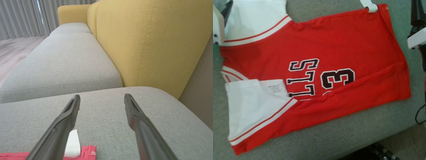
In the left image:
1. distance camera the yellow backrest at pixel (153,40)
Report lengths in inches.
15.6 in
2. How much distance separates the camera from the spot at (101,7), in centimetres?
105.9 cm
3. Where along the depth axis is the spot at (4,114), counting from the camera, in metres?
0.253 m
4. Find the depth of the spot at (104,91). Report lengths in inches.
14.4 in
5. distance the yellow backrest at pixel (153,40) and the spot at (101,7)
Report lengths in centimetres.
88.0 cm
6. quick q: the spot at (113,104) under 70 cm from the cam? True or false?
True
